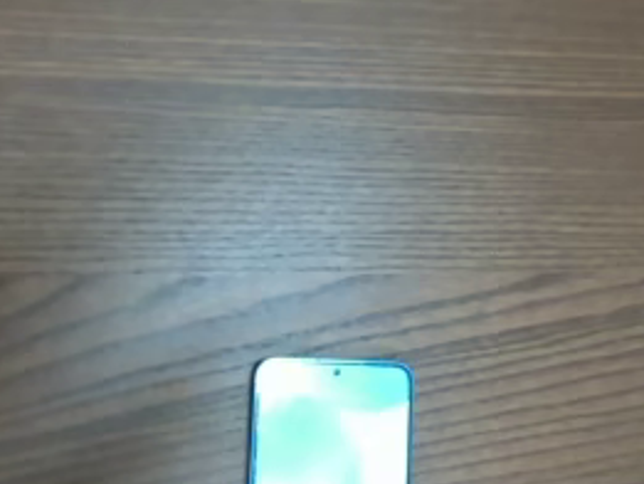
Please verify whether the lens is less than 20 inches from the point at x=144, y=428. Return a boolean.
True

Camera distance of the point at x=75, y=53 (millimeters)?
Maybe 371 millimeters.

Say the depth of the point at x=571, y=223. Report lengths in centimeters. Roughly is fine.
42 centimeters.

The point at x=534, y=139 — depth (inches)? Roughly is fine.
It's about 17 inches away.

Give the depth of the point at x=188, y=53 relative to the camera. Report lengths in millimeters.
About 384 millimeters from the camera.

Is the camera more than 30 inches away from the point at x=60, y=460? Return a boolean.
False

